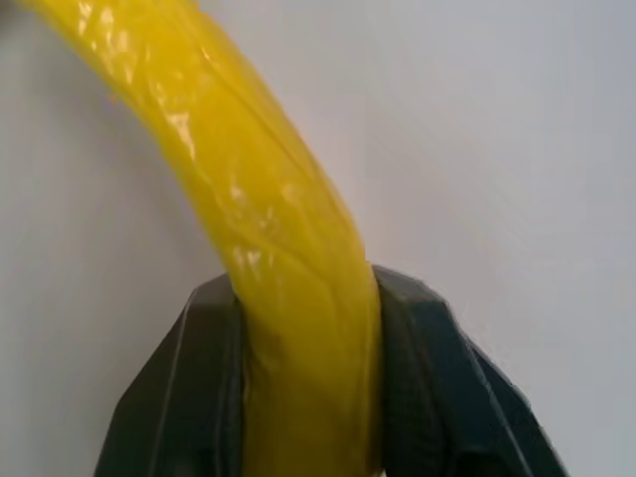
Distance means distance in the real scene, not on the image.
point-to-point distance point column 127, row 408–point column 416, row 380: 35 millimetres
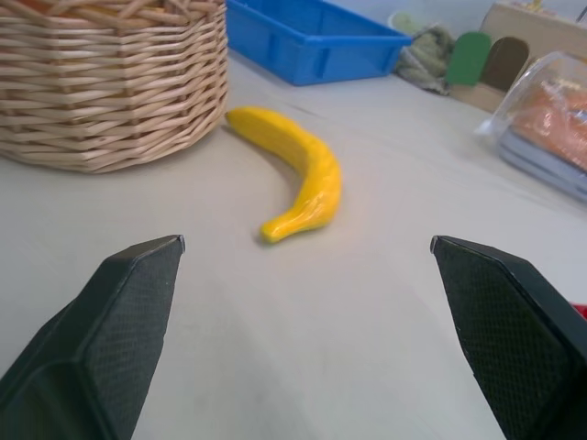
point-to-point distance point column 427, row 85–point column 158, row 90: 529 millimetres
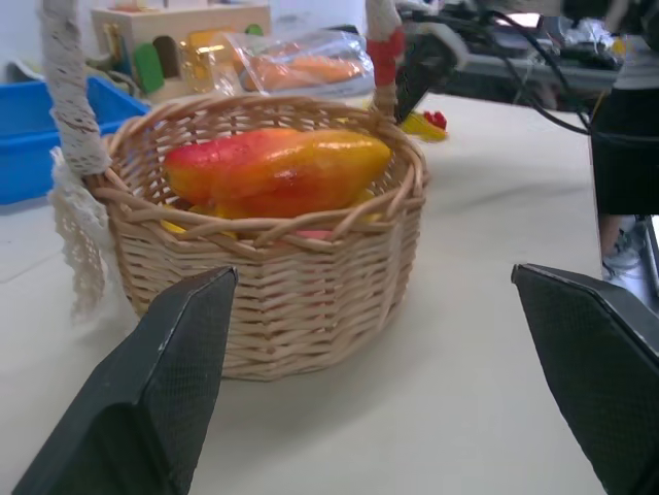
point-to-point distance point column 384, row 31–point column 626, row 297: 215 millimetres
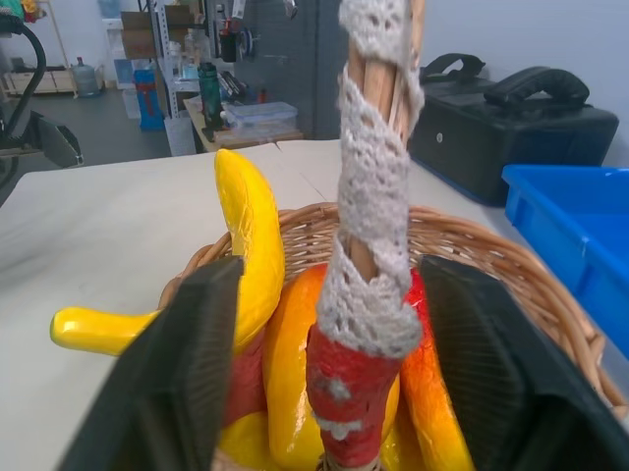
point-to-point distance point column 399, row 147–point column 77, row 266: 400 millimetres
